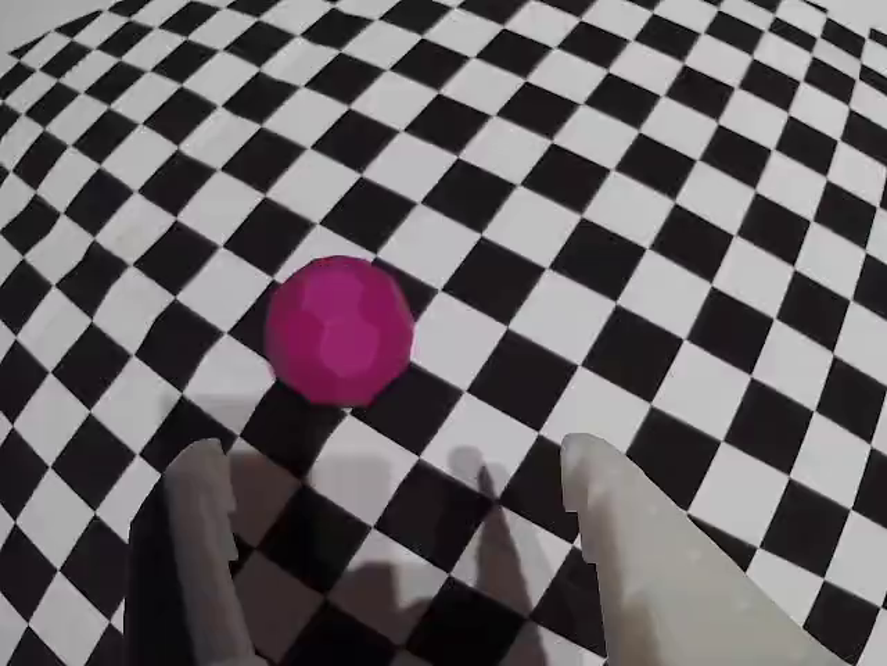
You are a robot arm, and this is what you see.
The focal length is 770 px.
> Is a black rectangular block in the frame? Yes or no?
no
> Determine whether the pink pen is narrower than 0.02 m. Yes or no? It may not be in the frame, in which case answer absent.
absent
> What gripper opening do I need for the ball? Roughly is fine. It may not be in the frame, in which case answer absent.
0.03 m
